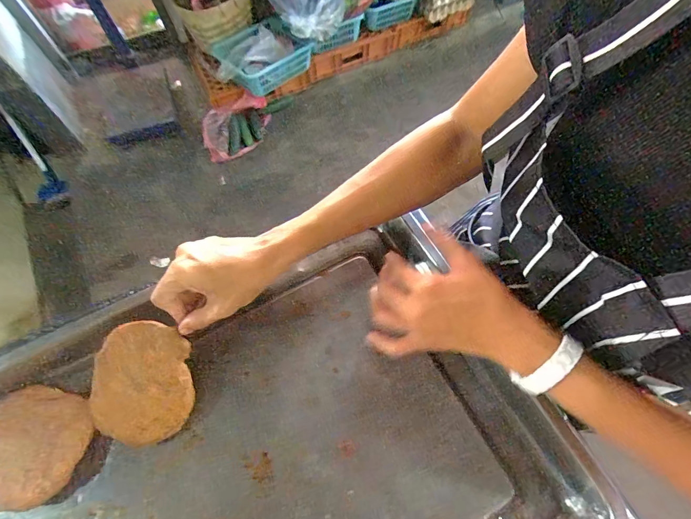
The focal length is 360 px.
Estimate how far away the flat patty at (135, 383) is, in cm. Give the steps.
Endpoints: (141, 320), (141, 446)
Real size ≈ 11.8 cm
Apparent size = 446 − 320 = 126 px
Distance = focal length × real size ÷ apparent size = 360 × 11.8 ÷ 126 = 33.7 cm
